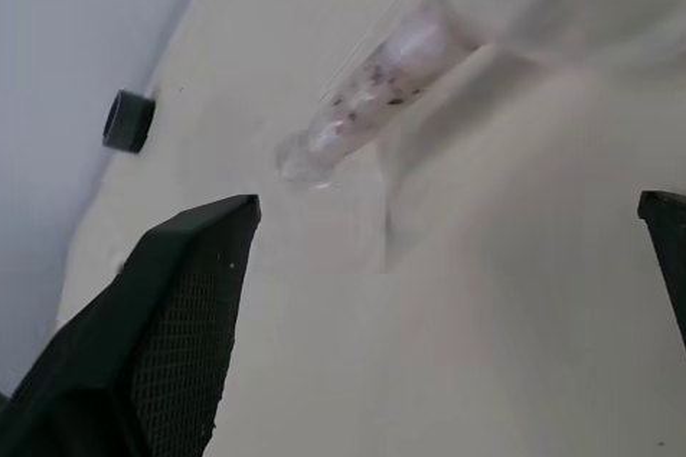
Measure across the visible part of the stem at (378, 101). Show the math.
Actual size ~ 1.6 cm
Edges: (351, 74), (393, 117)
Size in the image = sqrt((393 - 351)**2 + (117 - 74)**2) = 60 px
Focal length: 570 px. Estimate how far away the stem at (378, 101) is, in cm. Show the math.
Depth = focal length * actual size / size in the image = 570 * 1.6 / 60 = 15.2 cm
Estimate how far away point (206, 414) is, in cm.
7.7
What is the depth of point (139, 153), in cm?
61.2
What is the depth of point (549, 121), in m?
0.132
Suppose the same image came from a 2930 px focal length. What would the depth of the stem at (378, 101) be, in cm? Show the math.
Depth = focal length * actual size / size in the image = 2930 * 1.6 / 60 = 78.1 cm
